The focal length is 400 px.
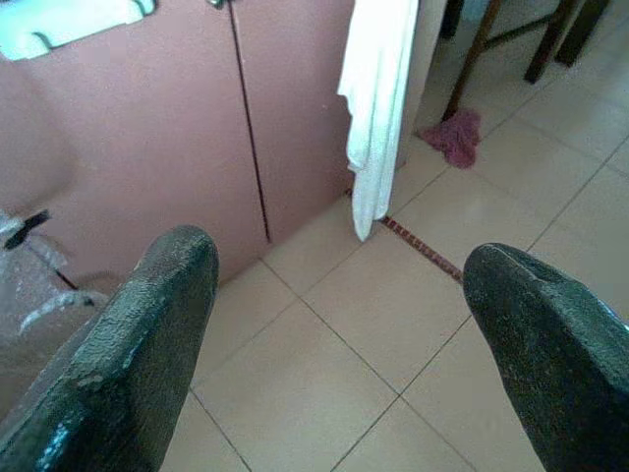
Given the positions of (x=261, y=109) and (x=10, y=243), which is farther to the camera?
(x=261, y=109)

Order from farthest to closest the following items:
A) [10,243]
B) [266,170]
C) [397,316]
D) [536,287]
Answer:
[397,316] > [266,170] > [10,243] > [536,287]

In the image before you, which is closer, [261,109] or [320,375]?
[261,109]

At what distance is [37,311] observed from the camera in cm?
55.4

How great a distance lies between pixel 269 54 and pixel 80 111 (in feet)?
0.857

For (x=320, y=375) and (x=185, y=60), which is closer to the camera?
(x=185, y=60)

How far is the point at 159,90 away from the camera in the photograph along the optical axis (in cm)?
47.7

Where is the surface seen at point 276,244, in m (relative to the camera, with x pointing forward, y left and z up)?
(0.948, 0.097, -0.018)

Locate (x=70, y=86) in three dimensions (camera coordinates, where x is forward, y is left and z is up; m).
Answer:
(0.401, 0.252, 0.154)

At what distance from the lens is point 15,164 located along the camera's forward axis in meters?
0.408

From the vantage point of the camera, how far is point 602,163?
1.082 meters

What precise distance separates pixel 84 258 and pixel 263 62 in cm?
37.5

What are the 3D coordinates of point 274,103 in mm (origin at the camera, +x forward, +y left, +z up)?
(633, 68, 213)

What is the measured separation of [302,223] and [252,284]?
19.3 centimetres

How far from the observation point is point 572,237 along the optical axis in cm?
95.4

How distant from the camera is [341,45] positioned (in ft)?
2.092

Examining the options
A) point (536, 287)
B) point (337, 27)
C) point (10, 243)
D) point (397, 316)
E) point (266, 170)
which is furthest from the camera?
point (397, 316)

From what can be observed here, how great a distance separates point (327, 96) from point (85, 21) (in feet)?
1.368

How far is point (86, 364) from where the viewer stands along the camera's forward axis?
0.056 metres

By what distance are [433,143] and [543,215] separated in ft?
1.138

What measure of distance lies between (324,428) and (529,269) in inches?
29.71

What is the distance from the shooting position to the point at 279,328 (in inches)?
33.28

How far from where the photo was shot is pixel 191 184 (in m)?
0.624
